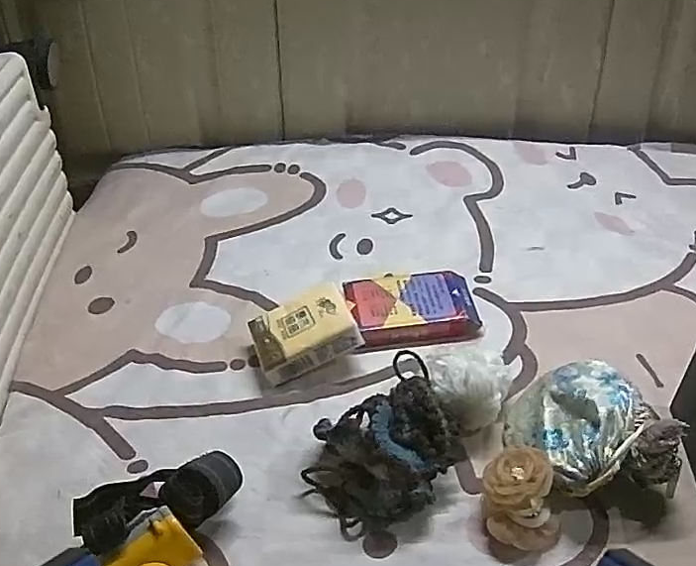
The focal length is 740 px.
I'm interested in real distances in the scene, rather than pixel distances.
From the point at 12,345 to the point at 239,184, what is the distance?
0.909 feet

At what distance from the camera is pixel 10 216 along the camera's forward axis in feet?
1.916

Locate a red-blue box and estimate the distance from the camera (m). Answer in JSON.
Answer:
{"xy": [413, 305], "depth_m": 0.571}

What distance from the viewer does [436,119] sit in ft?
2.629

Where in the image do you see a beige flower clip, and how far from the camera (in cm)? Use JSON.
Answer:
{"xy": [515, 488], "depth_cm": 42.9}

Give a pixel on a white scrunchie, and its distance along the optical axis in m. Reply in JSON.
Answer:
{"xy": [472, 378], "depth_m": 0.479}

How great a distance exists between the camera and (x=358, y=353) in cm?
55.9

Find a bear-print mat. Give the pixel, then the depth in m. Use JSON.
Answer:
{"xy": [547, 214], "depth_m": 0.698}

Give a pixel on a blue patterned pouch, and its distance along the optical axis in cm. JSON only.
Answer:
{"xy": [577, 423], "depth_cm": 45.2}

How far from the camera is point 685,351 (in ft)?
1.841

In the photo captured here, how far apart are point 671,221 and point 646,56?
0.196 m

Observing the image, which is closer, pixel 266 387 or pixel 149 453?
pixel 149 453

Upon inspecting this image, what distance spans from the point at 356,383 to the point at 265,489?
0.360 feet

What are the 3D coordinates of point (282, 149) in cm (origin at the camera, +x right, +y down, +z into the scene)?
(-6.9, -14.3, 77.9)

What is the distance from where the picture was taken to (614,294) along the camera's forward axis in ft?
2.003

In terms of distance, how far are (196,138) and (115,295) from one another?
25.1 centimetres

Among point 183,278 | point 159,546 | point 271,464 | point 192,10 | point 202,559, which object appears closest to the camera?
point 159,546

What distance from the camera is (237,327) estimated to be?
58.5cm

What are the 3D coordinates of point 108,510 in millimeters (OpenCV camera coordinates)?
(-138, 128, 394)

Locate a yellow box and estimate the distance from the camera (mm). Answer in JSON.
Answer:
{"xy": [306, 329], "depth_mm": 534}

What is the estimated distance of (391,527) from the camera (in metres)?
0.444

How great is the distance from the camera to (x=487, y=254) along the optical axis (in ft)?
2.126

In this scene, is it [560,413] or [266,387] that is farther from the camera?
[266,387]
